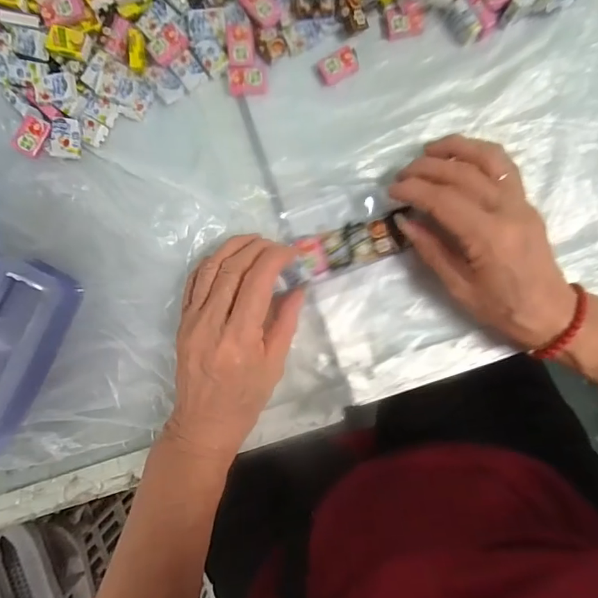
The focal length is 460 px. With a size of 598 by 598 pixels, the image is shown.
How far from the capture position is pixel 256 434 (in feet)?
1.094

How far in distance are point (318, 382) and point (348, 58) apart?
225 mm

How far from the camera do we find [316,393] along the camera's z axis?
32.5 centimetres

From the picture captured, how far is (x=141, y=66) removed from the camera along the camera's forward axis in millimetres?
317

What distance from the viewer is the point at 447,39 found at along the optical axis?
316mm

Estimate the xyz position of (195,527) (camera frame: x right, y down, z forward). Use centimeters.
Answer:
(-6.0, 13.3, 26.9)

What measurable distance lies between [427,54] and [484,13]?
41 mm

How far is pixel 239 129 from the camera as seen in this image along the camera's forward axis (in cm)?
32.8

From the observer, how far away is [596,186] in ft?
1.012

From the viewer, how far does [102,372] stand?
1.078ft

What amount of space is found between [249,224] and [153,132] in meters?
0.097

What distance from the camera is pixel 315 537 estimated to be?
0.367 meters

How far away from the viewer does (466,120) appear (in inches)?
12.22

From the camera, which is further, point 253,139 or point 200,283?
point 253,139

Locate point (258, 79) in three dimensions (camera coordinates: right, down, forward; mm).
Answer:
(-27, -150, 313)

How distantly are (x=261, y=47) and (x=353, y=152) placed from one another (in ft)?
0.315

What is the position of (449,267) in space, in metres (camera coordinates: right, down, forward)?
(0.093, -0.019, 0.279)

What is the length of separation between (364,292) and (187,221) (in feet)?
0.440

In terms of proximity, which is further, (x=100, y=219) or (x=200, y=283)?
(x=100, y=219)

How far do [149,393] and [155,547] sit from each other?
10.3 centimetres
